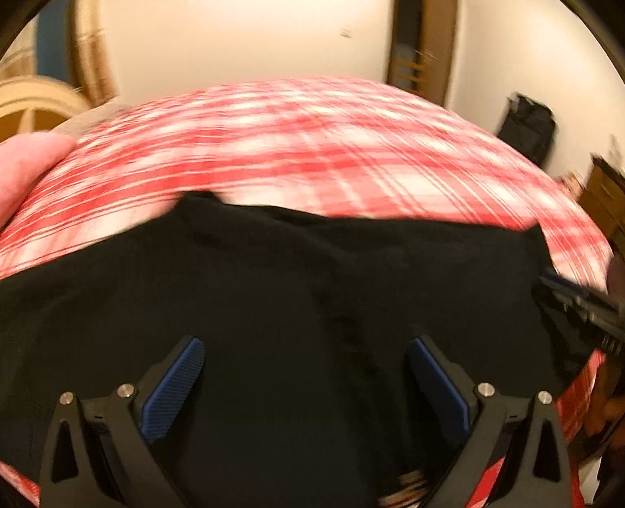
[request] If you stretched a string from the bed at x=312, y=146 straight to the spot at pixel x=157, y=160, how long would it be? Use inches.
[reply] It comes to 9.2 inches.
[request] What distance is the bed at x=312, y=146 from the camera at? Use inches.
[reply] Its depth is about 12.8 inches.
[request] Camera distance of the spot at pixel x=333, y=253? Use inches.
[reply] It's 5.9 inches away.
